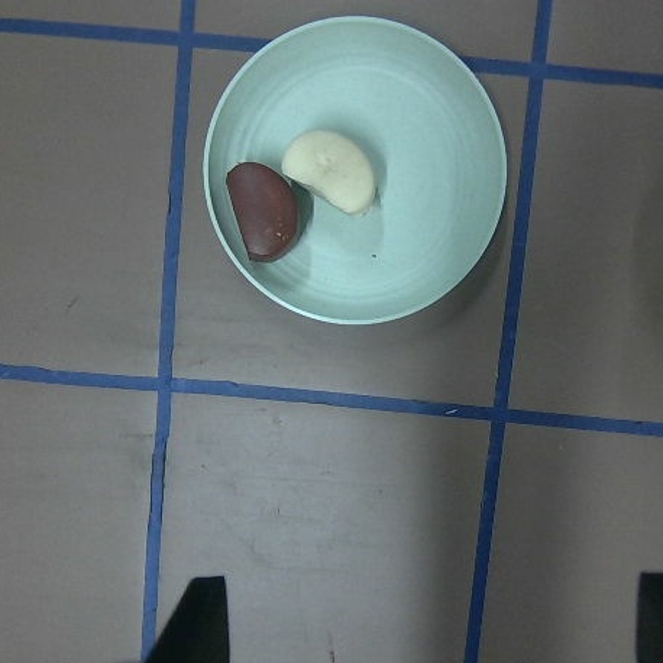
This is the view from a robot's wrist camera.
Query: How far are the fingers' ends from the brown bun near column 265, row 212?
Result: Estimated at 31.7 cm.
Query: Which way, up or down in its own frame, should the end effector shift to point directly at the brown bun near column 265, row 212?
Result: Shift up.
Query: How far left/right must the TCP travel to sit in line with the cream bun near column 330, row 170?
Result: Maybe 4.1 cm left.
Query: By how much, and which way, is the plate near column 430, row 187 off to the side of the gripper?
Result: It's 2.5 cm right.
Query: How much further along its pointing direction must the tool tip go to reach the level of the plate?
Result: 32.0 cm forward.
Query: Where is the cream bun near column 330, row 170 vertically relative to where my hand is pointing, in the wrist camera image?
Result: 14.3 cm up relative to the gripper axis.
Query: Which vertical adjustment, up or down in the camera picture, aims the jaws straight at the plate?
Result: Up, as the camera sees it.
